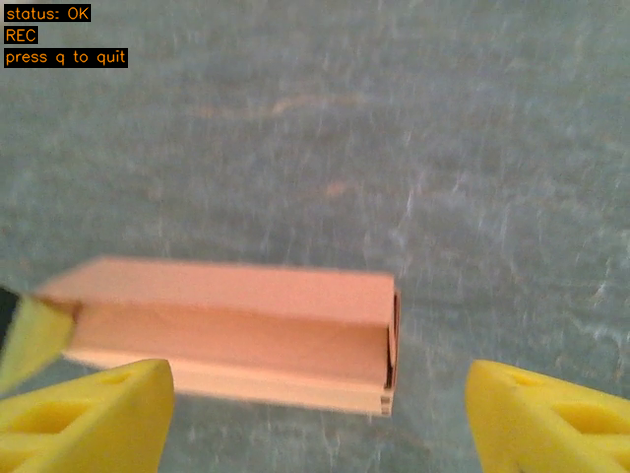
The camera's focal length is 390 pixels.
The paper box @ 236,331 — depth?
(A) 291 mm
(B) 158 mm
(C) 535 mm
B
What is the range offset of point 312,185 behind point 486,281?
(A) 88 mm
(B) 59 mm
B
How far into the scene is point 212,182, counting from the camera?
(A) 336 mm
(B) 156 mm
A
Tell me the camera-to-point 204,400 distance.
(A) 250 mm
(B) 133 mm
A
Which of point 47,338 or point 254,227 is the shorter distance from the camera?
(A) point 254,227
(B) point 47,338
B
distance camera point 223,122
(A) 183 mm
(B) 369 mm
B
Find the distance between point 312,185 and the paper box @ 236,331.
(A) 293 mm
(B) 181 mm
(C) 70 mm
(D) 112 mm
B
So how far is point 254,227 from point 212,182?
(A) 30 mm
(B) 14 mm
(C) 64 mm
C
